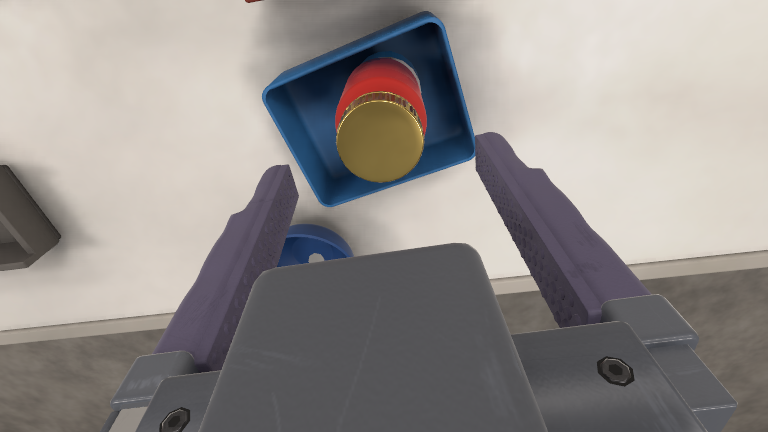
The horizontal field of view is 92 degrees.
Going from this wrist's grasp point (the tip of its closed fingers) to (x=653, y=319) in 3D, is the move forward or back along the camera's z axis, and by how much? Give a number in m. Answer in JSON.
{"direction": "back", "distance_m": 0.096}

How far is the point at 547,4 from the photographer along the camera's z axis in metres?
0.290

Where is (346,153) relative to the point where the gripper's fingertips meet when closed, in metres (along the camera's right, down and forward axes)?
(-0.022, -0.015, 0.053)

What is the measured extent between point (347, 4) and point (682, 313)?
1.977 meters

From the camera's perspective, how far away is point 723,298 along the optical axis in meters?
1.583

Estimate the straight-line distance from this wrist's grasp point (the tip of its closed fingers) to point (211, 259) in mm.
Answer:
83

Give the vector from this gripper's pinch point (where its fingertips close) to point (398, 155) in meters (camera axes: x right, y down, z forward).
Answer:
(0.009, -0.013, 0.053)

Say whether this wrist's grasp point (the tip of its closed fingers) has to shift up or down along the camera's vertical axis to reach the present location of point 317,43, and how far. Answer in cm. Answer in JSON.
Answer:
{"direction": "up", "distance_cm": 11.9}

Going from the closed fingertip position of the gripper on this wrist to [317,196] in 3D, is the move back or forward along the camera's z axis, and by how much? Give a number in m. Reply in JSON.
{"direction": "forward", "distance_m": 0.154}

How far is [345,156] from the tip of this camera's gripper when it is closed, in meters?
0.060

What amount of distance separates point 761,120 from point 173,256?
0.602m

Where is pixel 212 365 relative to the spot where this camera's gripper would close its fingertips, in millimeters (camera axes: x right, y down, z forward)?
(-38, 55, -84)

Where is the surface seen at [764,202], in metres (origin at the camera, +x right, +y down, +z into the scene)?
(0.389, -0.014, 0.384)

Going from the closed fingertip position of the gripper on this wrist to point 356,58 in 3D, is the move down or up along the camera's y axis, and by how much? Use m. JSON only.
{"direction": "up", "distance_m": 0.108}

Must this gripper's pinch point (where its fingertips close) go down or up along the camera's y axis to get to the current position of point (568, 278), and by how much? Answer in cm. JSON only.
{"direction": "down", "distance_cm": 3.6}

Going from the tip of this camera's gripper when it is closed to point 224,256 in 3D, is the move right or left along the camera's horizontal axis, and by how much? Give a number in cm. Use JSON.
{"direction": "left", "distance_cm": 4.7}

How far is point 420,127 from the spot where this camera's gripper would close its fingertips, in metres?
0.056

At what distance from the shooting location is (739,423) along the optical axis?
2.103 metres

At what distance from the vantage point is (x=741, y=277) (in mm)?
1519

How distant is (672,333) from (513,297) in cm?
163.4
